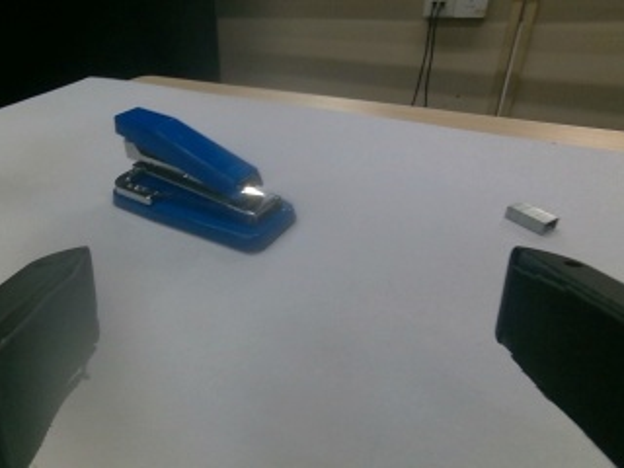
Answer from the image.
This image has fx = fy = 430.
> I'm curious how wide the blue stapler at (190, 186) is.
5.8cm
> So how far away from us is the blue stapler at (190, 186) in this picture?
27.3cm
